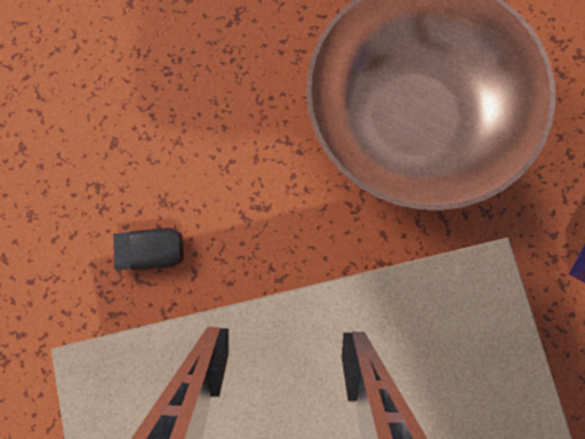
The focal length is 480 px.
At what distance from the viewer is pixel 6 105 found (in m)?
0.35

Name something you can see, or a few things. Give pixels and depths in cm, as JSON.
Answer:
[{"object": "box", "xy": [293, 367], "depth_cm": 23.8}, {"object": "plug", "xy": [147, 249], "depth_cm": 31.2}, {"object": "bowl", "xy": [431, 98], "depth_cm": 33.3}]

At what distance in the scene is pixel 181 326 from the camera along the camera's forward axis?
0.798ft

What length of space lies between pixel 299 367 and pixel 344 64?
0.657 feet

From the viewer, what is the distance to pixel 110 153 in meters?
0.34

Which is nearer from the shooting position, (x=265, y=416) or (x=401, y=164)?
(x=265, y=416)

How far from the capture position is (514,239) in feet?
1.05

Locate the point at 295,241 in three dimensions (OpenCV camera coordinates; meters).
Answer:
(0.002, 0.015, 0.325)

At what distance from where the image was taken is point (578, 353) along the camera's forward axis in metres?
0.31

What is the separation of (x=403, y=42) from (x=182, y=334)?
0.24 meters

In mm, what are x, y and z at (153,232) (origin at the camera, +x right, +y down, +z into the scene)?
(-91, 9, 314)

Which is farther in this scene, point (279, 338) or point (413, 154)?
point (413, 154)

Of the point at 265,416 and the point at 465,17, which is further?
the point at 465,17

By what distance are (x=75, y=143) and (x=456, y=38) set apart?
0.27 meters

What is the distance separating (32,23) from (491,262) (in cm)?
35.7

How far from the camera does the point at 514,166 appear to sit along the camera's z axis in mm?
291

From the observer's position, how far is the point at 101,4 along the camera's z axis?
14.11 inches

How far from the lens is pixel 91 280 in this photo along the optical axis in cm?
32.6
